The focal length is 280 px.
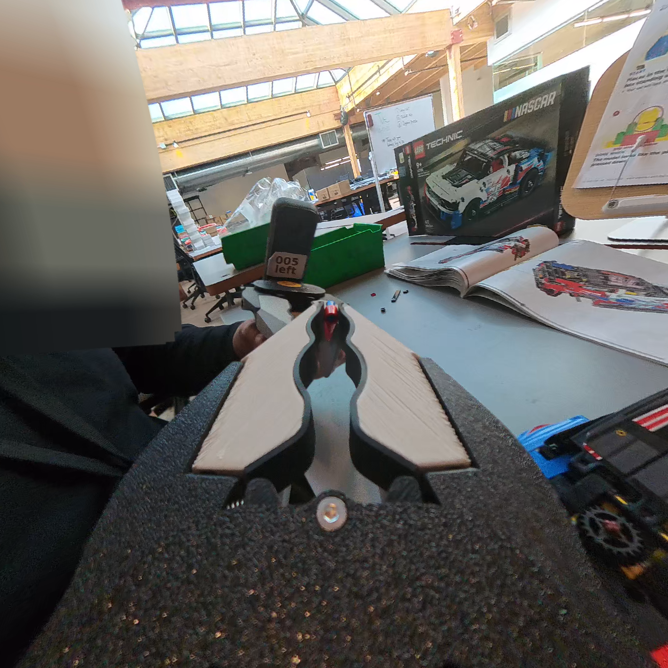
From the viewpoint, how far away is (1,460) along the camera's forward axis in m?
0.17

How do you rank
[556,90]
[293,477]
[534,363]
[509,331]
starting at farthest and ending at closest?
1. [556,90]
2. [509,331]
3. [534,363]
4. [293,477]

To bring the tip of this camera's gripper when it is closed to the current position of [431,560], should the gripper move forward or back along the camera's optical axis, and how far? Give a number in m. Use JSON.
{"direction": "back", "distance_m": 0.107}

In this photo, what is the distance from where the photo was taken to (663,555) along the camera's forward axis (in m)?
0.11

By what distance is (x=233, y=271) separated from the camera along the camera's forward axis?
34.91 inches

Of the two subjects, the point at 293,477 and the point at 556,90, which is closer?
the point at 293,477

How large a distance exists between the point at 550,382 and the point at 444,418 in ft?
0.83

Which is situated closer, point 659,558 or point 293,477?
point 293,477

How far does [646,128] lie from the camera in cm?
38.9

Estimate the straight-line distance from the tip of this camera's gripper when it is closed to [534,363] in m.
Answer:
0.25

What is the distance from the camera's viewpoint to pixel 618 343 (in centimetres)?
27.4

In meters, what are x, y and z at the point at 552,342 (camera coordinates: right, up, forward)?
(0.238, -0.009, 0.306)

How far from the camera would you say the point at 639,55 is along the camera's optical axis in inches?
15.55

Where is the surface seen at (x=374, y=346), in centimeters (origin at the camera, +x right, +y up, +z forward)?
(1.5, -0.4, 10.3)

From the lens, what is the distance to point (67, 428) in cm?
20.6

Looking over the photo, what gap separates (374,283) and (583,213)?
0.37m

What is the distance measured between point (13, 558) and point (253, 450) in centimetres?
20.1

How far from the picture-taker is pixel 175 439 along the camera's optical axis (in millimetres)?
69

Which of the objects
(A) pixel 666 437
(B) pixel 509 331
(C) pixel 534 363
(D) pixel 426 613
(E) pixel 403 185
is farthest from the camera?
(E) pixel 403 185

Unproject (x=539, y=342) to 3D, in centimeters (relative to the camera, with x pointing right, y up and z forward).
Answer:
(22.9, -0.9, 31.2)

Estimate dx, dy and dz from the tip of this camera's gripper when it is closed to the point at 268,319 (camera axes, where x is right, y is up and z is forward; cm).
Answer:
(-4.7, -0.4, 4.9)

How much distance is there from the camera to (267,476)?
0.07m

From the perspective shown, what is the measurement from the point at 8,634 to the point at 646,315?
21.47 inches

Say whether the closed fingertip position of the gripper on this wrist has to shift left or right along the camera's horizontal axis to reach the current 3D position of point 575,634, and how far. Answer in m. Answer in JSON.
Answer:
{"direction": "right", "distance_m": 0.034}

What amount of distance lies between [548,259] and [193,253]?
11.941 ft

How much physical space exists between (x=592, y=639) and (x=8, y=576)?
250 millimetres

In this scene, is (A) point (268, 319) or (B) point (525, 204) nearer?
(A) point (268, 319)
